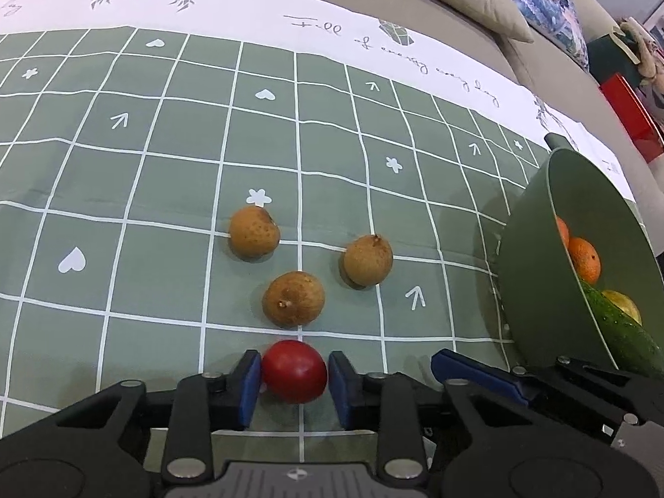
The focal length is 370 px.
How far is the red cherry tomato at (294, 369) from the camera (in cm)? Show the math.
Actual size ≈ 2.6 cm
Edges: (294, 340), (294, 403)
Size in the image = 403 − 340 = 63 px
Distance from the camera = focal length × actual size / size in the image = 370 × 2.6 / 63 = 15.3 cm
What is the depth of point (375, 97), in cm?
28.6
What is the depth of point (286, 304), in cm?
16.5
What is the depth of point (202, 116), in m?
0.221
